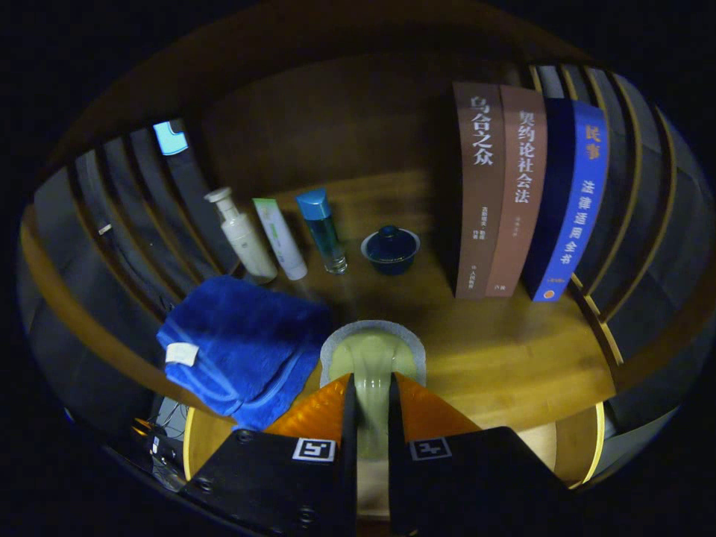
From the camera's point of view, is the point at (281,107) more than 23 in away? no
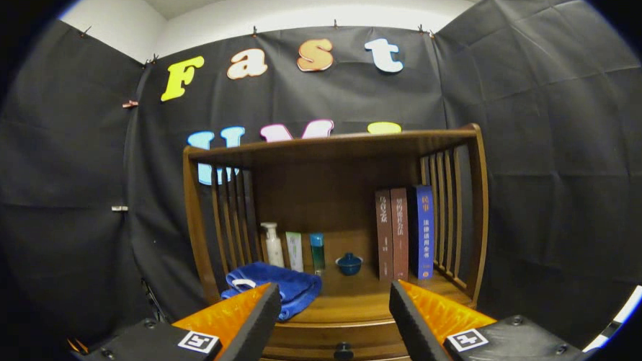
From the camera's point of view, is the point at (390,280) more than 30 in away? no
